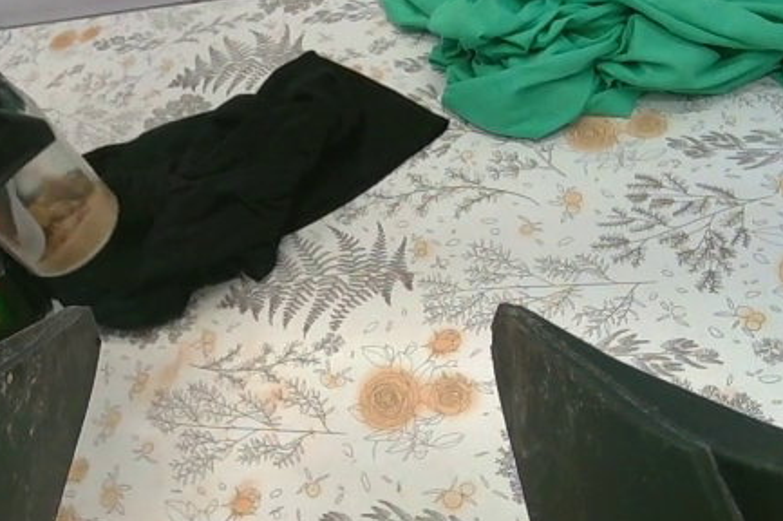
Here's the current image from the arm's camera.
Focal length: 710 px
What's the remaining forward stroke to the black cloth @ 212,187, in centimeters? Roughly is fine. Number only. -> 30
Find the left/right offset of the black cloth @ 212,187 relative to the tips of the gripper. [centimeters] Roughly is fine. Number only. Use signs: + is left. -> 7
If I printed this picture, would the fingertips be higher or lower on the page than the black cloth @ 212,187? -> lower
